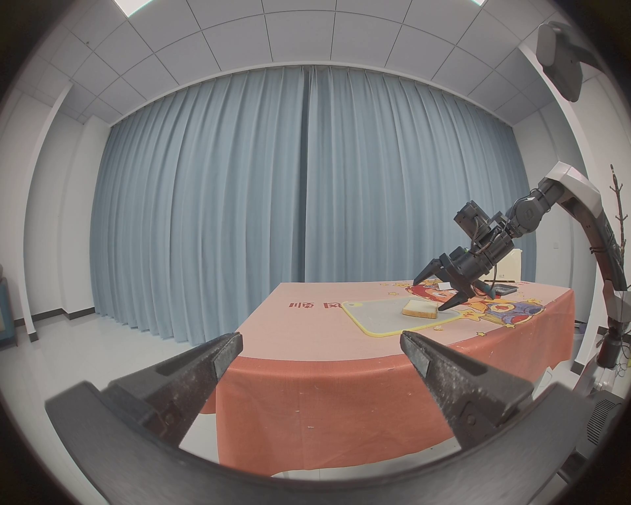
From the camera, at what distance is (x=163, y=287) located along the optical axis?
1.249 metres

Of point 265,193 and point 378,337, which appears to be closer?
point 378,337

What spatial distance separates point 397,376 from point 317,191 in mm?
1248

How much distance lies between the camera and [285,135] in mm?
1246

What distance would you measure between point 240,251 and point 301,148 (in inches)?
37.65

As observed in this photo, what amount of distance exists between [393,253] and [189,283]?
1.722 m

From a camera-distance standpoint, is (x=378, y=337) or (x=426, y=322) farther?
(x=426, y=322)

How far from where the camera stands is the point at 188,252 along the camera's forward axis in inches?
49.37

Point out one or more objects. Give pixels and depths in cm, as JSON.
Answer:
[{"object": "bread", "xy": [420, 308], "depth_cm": 33.9}]

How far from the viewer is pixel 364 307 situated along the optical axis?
415 millimetres

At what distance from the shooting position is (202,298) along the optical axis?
125.4cm

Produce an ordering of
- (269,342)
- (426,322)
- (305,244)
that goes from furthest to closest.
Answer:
1. (305,244)
2. (426,322)
3. (269,342)

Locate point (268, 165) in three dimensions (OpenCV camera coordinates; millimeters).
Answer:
(-362, -670, 1230)

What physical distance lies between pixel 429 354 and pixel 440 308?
377 millimetres

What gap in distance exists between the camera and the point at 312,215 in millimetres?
1231

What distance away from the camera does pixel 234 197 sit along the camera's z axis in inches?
50.05

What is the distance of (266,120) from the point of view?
4.115ft

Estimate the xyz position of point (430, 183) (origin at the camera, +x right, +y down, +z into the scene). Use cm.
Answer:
(101.8, -59.3, 126.2)
